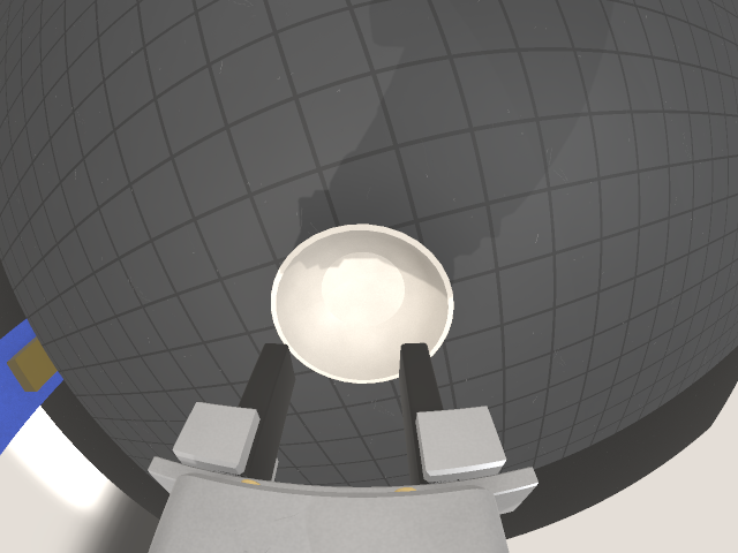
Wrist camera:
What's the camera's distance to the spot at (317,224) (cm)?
roughly 17.4 centimeters
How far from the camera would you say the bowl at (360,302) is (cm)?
roughly 19.0 centimeters
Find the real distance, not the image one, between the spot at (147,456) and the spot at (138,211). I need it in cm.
roughly 38.8 centimeters
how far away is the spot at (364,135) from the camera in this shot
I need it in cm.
roughly 15.3 centimeters
